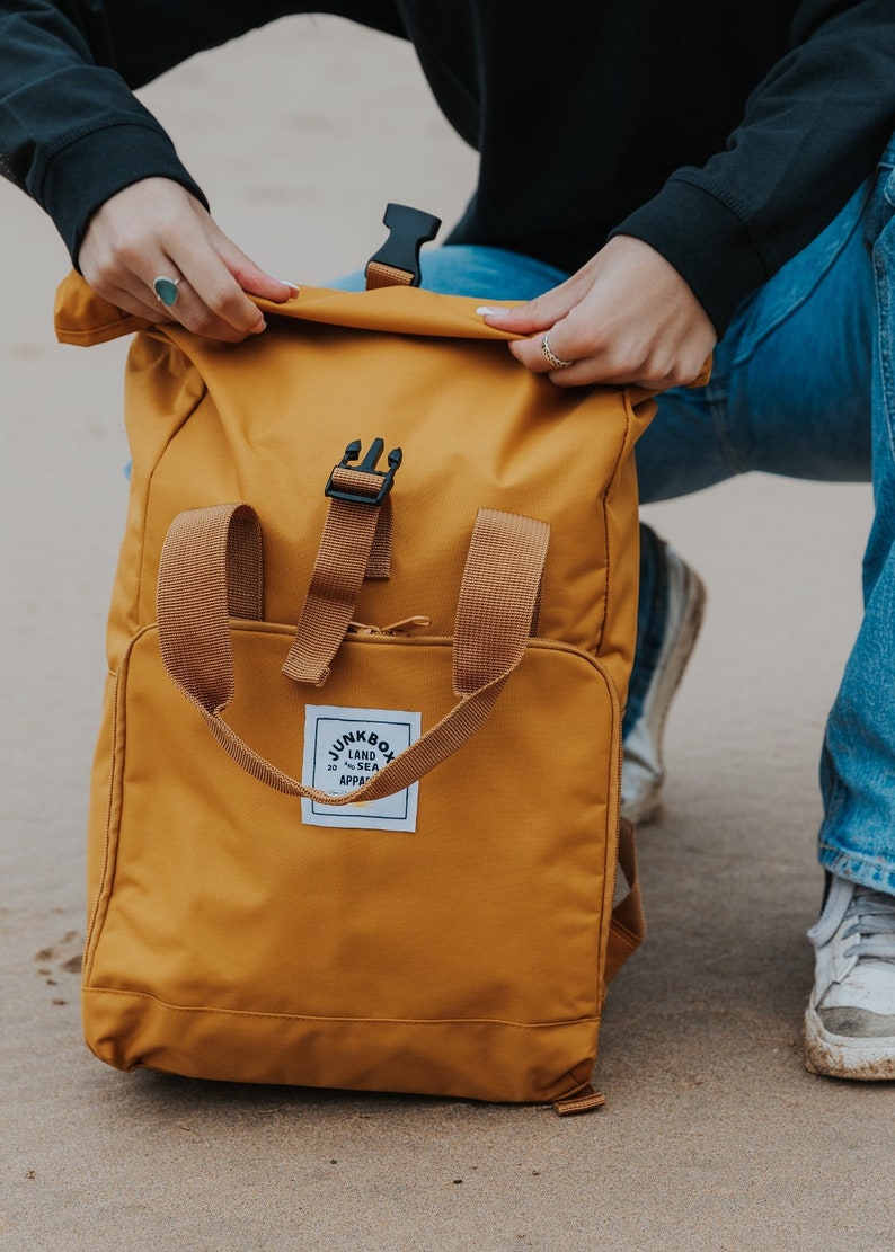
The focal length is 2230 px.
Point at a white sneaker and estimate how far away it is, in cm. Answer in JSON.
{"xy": [659, 695], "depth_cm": 164.9}
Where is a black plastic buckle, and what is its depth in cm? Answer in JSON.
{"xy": [406, 239], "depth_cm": 128.4}
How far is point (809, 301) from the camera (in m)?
1.426
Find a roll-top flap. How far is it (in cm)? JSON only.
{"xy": [307, 307], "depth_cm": 120.9}
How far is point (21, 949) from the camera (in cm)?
142.5
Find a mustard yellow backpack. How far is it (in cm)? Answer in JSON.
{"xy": [363, 708], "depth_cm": 117.2}
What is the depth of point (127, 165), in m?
1.220
